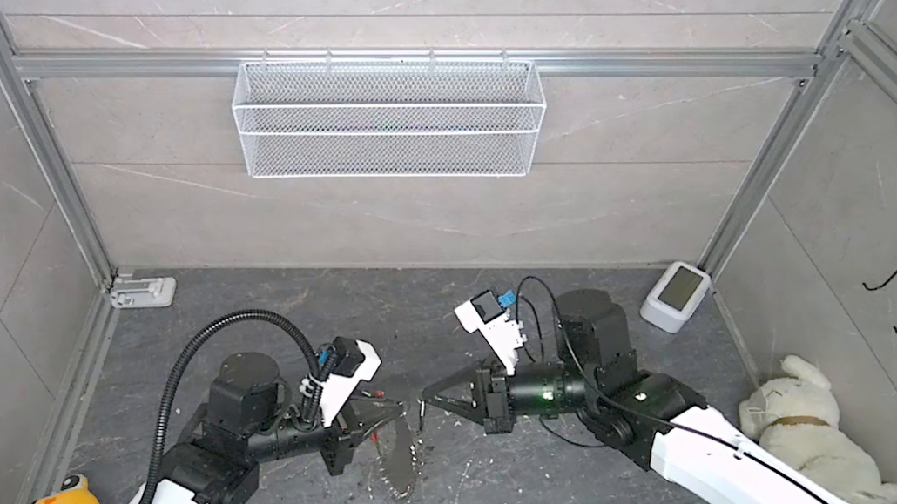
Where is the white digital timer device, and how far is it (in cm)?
(669, 305), 112.5 cm
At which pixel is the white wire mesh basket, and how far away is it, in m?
(319, 125), 0.904 m
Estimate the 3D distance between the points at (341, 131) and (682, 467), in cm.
62.0
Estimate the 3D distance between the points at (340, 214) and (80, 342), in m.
0.544
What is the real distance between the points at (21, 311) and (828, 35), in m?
1.275
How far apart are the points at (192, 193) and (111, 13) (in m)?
0.314
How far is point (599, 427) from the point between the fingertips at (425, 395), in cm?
20.0
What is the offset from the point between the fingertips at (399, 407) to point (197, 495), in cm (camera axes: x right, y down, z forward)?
-18.4, 5.4, -17.9
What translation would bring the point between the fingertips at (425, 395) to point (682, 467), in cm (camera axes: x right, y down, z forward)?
21.0, 4.3, -17.7
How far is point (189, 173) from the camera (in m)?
1.100
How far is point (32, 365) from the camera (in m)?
1.028
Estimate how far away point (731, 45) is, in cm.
93.8
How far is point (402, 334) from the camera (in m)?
1.135
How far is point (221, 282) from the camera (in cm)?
120.8
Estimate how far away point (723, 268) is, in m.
1.246
